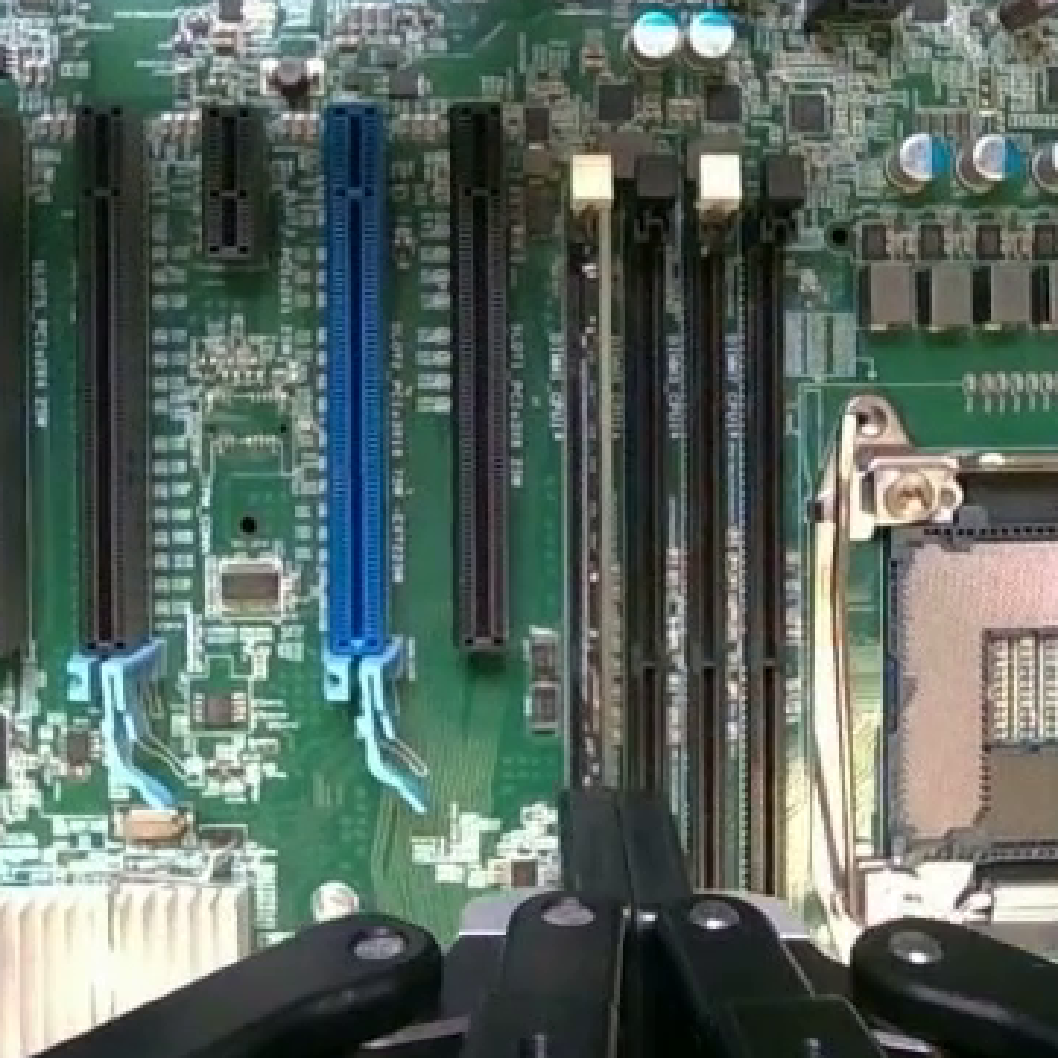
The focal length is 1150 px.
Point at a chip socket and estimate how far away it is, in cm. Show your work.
Location: (1027, 740)
Opposite edges: (1028, 530), (1028, 857)
Apparent size = 857 − 530 = 327 px
Real size ≈ 5.7 cm
Depth = focal length × real size ÷ apparent size = 1150 × 5.7 ÷ 327 = 20.0 cm
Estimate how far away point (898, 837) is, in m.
0.20
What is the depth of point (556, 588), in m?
0.20
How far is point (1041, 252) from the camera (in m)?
0.20
